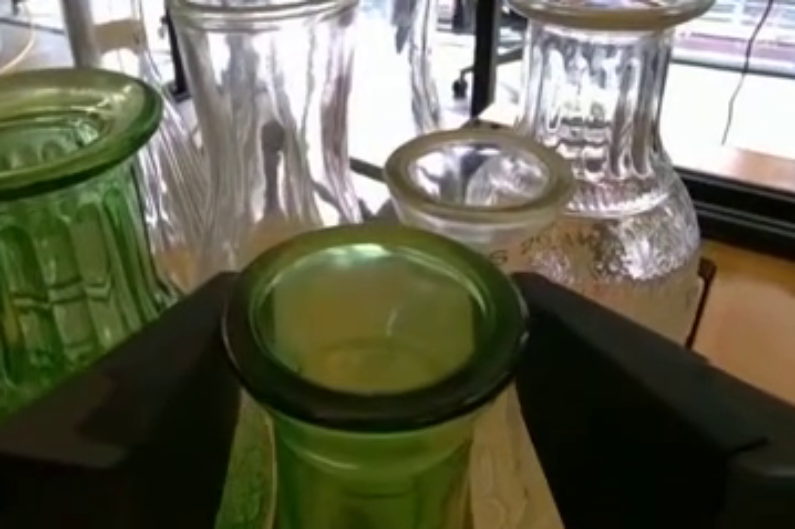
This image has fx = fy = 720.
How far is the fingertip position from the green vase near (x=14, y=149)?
70 millimeters
